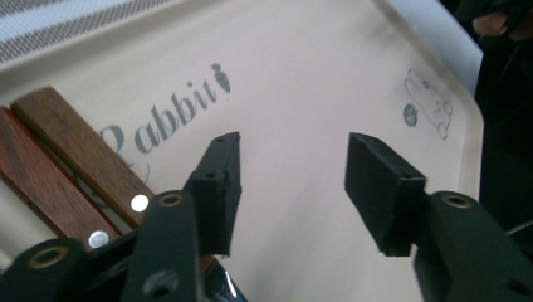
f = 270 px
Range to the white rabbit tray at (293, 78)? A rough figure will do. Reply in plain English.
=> I'd say 0.20 m.
